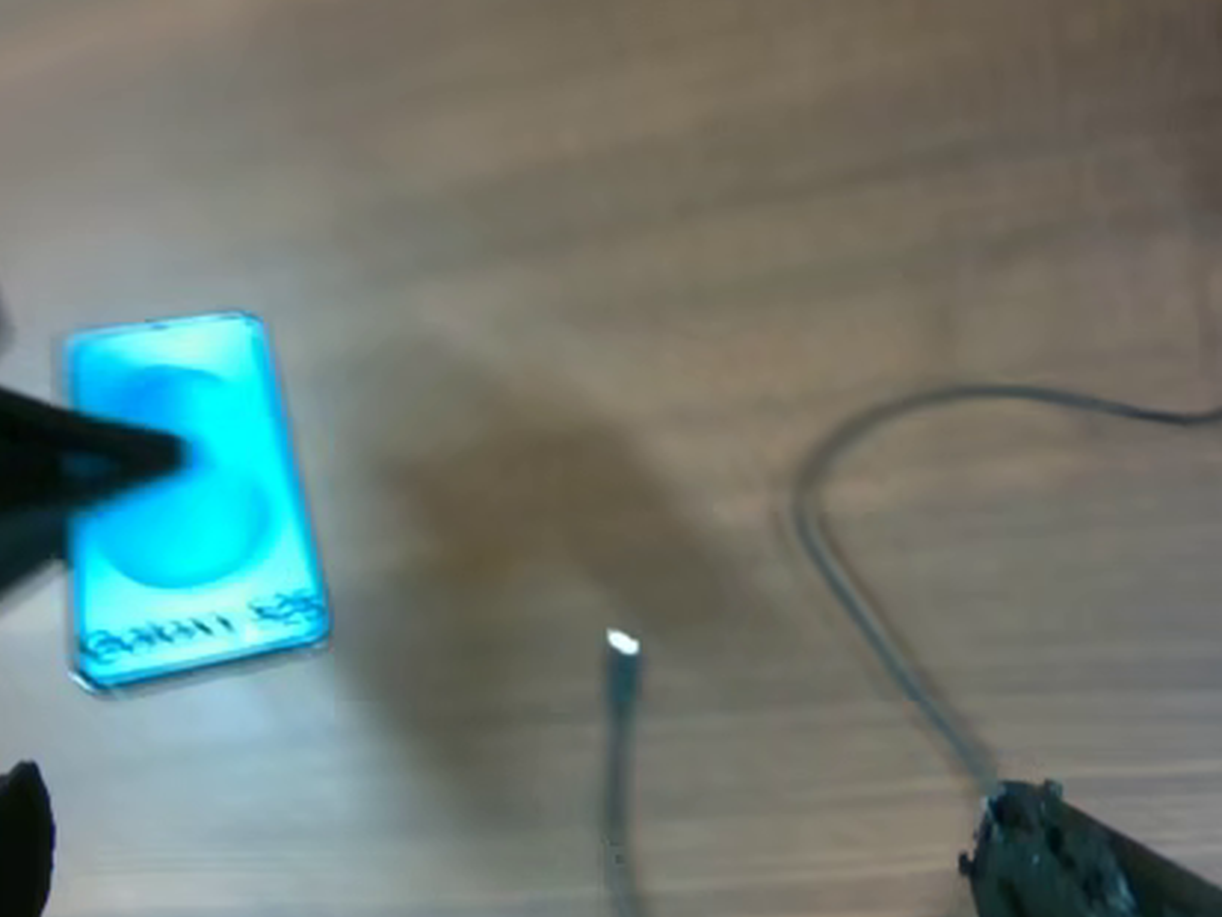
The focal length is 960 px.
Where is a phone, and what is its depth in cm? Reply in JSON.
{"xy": [199, 593], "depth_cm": 28.1}
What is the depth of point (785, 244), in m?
0.457
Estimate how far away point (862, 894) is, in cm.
40.2
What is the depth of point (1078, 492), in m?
0.406
